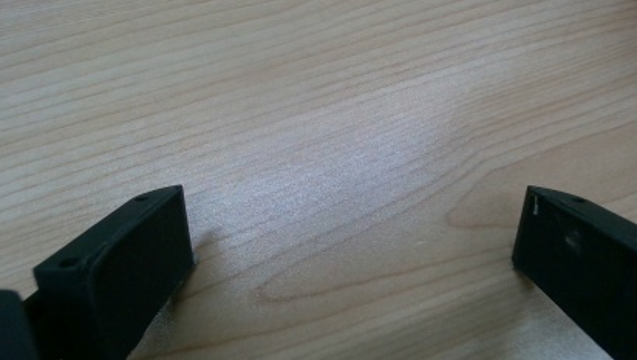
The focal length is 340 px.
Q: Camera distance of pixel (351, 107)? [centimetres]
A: 12.2 cm.
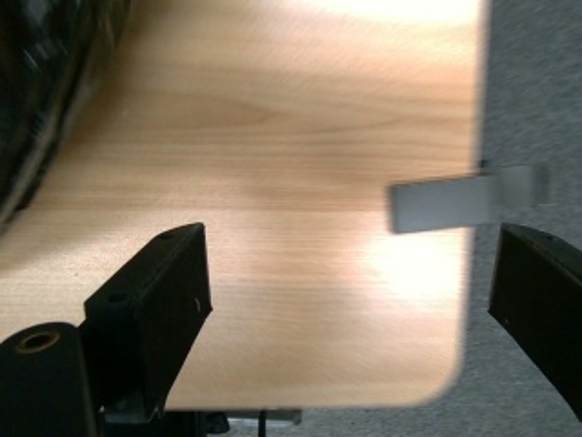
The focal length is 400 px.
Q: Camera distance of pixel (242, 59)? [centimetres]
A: 15.8 cm.
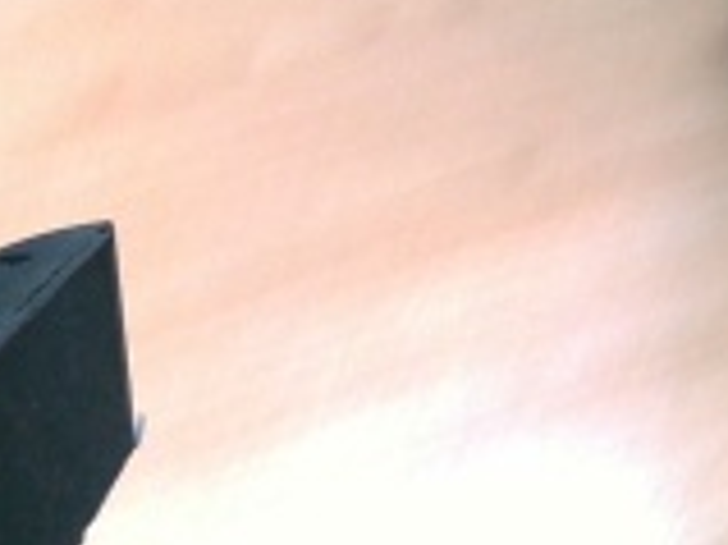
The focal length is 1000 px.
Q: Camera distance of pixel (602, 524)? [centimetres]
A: 18.6 cm.
